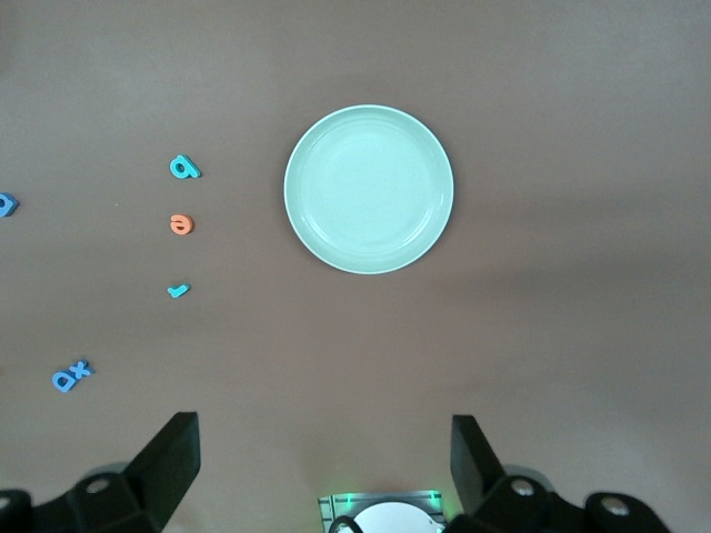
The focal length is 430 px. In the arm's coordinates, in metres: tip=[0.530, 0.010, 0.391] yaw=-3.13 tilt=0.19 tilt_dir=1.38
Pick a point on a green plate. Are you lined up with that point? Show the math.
Green plate: pixel (369, 189)
Spot straight below the gripper: (358, 223)
Error right in the image: about 0.013 m
Error up in the image: about 0.043 m
Image right, in the arm's axes = (cos(yaw), sin(yaw)) = (cos(-3.13), sin(-3.13)) = (-1.000, -0.012)
Image up, in the arm's axes = (-sin(yaw), cos(yaw)) = (0.012, -1.000)
Move = error right * image right + error up * image up = 0.013 * (-1.000, -0.012) + 0.043 * (0.012, -1.000) = (-0.012, -0.043) m
New position = tip + move = (0.530, 0.010) + (-0.012, -0.043) = (0.518, -0.033) m
Length of the move = sqrt((-0.012)^2 + (-0.043)^2) = 0.045 m
Lined up (within 0.02 m)? 0.045 >= 0.02, so no
